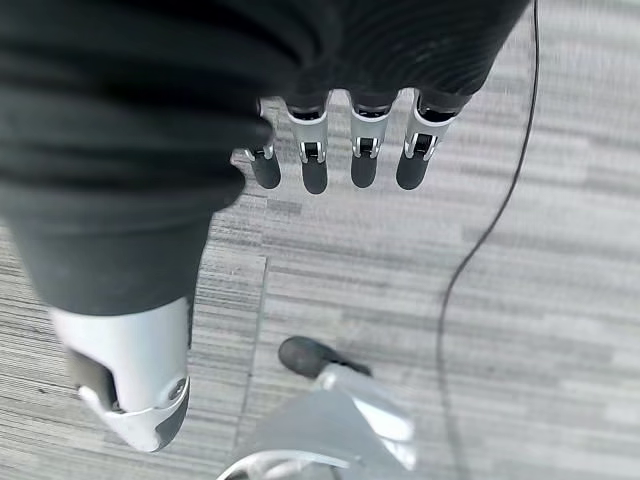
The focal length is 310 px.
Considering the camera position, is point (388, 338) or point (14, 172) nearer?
point (14, 172)

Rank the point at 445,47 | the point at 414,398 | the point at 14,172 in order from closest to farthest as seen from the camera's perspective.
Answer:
the point at 14,172 → the point at 445,47 → the point at 414,398

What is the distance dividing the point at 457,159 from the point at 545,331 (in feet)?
1.194

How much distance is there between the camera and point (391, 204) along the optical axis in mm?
599

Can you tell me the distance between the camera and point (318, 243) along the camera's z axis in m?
0.596

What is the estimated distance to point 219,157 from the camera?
60 millimetres

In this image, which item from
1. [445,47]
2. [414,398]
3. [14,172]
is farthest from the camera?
[414,398]

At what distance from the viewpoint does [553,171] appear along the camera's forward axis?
597 millimetres

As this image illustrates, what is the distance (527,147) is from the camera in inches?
23.56

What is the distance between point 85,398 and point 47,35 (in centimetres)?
8.2

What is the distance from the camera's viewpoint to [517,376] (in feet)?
1.926

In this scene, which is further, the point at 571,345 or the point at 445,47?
the point at 571,345

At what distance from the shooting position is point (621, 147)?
0.598m

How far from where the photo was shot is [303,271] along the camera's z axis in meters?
0.595

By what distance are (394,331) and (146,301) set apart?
0.577 m

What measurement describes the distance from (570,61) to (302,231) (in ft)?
2.018

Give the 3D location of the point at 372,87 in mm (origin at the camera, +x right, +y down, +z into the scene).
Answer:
(17, -43, 80)

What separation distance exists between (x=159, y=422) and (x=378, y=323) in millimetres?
535

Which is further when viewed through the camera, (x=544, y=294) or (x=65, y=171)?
(x=544, y=294)

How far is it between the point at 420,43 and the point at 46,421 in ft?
2.759

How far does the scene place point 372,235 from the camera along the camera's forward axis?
59.6 cm

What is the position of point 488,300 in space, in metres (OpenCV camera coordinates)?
(0.341, 0.088, 0.590)

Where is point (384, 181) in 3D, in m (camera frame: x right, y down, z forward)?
(0.150, -0.139, 0.603)
